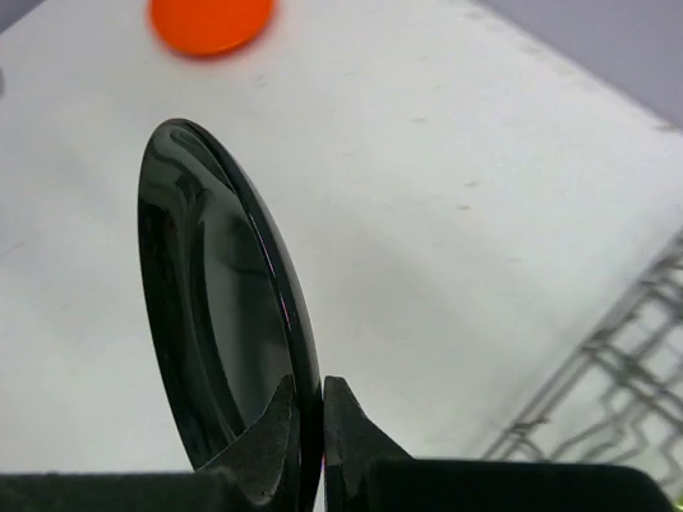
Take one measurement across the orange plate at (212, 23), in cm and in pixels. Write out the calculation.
True size: about 13.1 cm
Opposite edges: (152, 30), (264, 30)
Apparent size = 264 - 152 = 112 px
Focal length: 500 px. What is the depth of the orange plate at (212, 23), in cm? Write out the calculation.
Depth = focal length * true size / apparent size = 500 * 13.1 / 112 = 58.5 cm
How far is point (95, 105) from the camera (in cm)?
55.9
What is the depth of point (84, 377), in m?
0.465
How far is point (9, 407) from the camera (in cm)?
46.3
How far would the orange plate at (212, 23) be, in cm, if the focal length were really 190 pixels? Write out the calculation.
Depth = focal length * true size / apparent size = 190 * 13.1 / 112 = 22.2 cm
